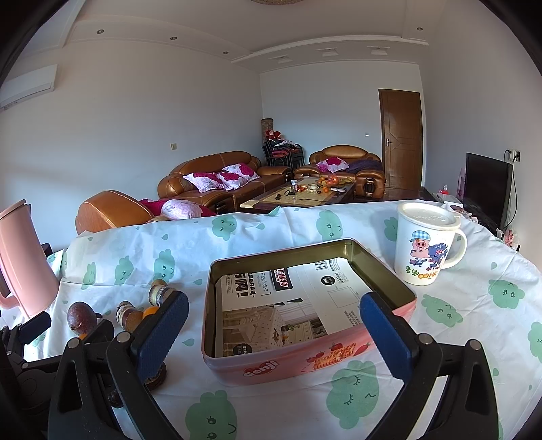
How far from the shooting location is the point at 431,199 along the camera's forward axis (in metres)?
2.844

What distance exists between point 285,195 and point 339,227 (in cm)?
161.4

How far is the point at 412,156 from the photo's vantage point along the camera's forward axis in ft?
10.881

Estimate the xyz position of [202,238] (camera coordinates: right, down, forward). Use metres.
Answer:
(-0.118, 0.009, 0.332)

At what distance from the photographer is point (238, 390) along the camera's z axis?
0.467ft

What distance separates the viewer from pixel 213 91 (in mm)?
2875

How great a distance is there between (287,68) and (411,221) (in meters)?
4.923

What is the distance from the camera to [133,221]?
102.1cm

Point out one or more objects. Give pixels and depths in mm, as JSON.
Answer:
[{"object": "pink tin", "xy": [305, 362], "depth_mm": 147}, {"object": "white lidded mug", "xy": [427, 247], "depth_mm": 207}]

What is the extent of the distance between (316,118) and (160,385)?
459.1 centimetres

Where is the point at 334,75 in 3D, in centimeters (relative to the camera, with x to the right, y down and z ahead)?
(125.7, -327.4, 326.0)

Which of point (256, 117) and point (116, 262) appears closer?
point (116, 262)

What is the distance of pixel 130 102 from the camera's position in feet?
5.634

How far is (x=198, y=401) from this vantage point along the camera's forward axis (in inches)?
5.03

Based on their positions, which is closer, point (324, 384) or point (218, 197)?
point (324, 384)

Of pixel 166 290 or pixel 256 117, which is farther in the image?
pixel 256 117

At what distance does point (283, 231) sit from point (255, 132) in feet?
14.325

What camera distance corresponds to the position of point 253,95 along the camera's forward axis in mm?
3814
